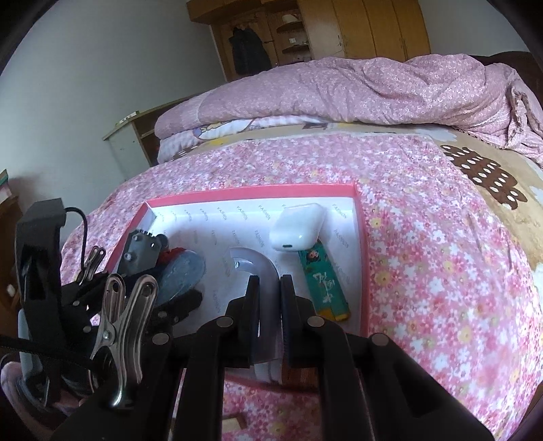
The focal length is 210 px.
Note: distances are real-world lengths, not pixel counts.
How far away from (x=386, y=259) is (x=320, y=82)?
2.087 ft

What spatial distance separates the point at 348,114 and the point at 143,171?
139.9 centimetres

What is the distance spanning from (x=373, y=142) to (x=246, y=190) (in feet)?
1.008

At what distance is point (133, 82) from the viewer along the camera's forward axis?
1241mm

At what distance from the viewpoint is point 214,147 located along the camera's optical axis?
0.622m

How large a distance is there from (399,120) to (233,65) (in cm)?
329.4

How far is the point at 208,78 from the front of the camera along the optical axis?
7.667ft

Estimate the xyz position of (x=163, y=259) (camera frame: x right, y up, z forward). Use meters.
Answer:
(-0.116, -0.034, 0.202)

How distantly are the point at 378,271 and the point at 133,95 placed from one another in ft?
7.033

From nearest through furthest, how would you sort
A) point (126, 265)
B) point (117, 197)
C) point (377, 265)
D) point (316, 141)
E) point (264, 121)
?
point (377, 265)
point (126, 265)
point (316, 141)
point (117, 197)
point (264, 121)

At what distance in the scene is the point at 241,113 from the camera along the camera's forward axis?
63.7 cm

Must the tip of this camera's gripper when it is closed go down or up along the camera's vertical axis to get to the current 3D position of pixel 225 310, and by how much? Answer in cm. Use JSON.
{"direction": "down", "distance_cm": 3.5}

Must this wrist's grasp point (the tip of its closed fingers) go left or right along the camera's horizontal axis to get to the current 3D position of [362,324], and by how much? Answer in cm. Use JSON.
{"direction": "right", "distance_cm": 5.9}

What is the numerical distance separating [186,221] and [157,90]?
7.134 ft

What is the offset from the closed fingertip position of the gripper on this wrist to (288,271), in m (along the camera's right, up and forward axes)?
(0.013, -0.001, 0.049)

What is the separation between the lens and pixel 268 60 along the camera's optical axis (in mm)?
2442

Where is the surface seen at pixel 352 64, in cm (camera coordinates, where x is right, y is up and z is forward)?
(26.9, 54.8, 49.9)

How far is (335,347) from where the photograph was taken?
0.061 metres

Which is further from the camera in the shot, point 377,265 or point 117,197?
point 117,197

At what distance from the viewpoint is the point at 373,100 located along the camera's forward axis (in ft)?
1.525

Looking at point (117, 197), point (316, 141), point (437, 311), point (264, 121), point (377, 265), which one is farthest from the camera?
point (264, 121)

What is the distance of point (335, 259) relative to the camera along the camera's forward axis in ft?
0.573

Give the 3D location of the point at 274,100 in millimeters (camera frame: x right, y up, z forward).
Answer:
(10, 411, 584)

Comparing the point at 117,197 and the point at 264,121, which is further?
the point at 264,121

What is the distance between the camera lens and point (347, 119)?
540 mm

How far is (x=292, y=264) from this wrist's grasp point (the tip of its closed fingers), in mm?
56

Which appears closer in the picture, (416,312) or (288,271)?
(416,312)
